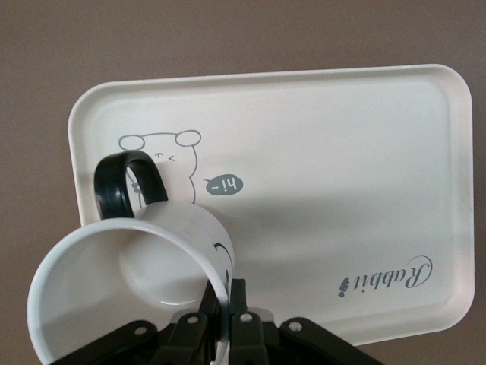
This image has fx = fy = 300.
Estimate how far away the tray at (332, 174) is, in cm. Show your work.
Actual size ≈ 19.6 cm
Opposite edges: (267, 73), (280, 322)
Size in pixels = sqrt((280 - 267)^2 + (322 - 73)^2) = 249 px
Depth = focal length * actual size / size in pixels = 300 * 19.6 / 249 = 23.6 cm
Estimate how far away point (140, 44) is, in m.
0.210
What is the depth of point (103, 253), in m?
0.178
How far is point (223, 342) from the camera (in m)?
0.137
